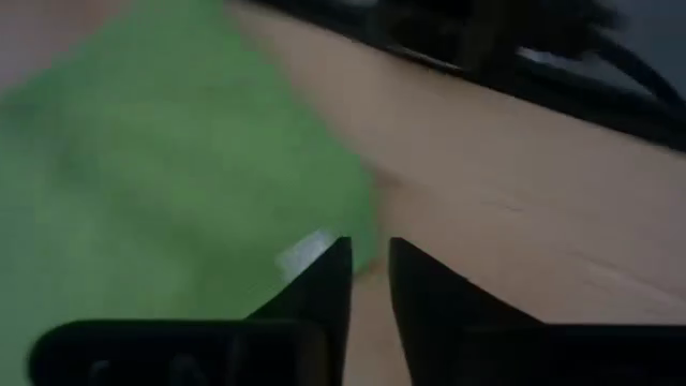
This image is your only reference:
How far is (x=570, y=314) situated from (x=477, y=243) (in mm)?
44

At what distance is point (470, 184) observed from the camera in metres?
0.154

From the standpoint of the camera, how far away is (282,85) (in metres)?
0.181

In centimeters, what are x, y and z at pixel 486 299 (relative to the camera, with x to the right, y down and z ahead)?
(2.7, 2.0, 6.6)

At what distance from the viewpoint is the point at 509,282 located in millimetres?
142

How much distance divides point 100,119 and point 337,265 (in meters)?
0.184

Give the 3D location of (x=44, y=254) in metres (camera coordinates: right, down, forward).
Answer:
(-0.153, 0.030, 0.174)

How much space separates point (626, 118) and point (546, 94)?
0.034m

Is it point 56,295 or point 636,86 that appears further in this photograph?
point 56,295

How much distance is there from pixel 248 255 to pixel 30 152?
145mm

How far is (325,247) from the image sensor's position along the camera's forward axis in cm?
15.6

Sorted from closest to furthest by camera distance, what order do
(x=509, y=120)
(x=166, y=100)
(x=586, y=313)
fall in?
(x=586, y=313) → (x=509, y=120) → (x=166, y=100)

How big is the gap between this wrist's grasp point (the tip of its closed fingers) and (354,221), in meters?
0.049

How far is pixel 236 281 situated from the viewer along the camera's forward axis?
6.16 inches

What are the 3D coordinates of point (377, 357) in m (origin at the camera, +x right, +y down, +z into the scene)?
(0.013, 0.066, 0.141)

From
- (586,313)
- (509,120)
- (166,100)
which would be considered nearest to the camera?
(586,313)

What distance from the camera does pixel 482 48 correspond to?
0.137 m

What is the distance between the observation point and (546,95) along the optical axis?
15.6 centimetres

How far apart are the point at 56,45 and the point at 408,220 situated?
237 mm

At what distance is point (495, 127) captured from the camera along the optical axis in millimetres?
159

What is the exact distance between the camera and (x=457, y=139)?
0.160 meters

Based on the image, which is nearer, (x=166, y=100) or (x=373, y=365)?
(x=373, y=365)

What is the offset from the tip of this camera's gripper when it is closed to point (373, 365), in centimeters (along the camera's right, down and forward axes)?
(0.1, 5.0, 3.1)

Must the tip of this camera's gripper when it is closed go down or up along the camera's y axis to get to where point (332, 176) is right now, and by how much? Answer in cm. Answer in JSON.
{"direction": "up", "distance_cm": 2.8}

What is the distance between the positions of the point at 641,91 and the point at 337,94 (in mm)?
131

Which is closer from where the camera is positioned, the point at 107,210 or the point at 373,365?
the point at 373,365

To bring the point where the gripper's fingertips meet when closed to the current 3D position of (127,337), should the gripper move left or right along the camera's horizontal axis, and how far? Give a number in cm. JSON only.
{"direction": "left", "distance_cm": 3.2}
